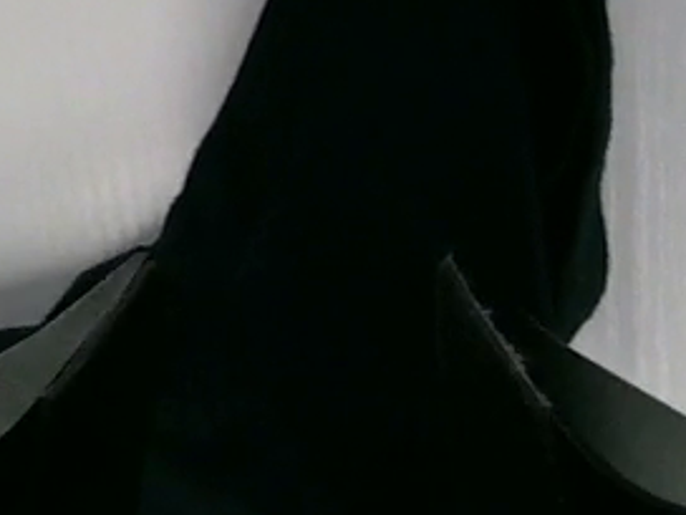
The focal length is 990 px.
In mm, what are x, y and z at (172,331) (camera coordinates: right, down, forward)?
(-34, 15, 198)

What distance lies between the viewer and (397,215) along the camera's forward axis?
0.598ft

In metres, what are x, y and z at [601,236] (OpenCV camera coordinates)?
(0.047, -0.004, 0.181)

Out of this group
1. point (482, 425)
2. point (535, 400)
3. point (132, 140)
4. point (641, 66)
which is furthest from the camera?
point (132, 140)

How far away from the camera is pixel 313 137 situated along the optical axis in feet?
0.59

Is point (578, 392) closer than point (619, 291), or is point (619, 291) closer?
point (578, 392)

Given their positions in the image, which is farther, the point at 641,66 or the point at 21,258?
the point at 21,258

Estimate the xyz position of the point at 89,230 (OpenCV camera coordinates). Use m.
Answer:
(-0.052, -0.006, 0.200)

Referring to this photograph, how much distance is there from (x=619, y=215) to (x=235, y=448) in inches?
3.46

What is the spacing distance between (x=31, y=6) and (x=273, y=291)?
0.241 ft

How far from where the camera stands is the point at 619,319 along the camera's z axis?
0.18 meters

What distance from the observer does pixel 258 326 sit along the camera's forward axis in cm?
19.4

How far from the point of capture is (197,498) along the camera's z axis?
20.7 cm

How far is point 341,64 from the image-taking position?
0.18 m

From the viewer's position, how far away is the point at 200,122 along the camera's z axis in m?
0.19

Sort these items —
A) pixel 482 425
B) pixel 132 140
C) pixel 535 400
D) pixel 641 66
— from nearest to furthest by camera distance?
pixel 535 400
pixel 482 425
pixel 641 66
pixel 132 140

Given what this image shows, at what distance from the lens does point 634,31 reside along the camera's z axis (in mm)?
169

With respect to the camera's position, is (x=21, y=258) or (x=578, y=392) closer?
(x=578, y=392)

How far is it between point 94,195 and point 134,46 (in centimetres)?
3.2

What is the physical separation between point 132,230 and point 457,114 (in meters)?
0.07

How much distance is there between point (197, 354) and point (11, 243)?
0.152ft

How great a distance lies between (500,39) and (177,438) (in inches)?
4.01

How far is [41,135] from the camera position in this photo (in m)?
0.20
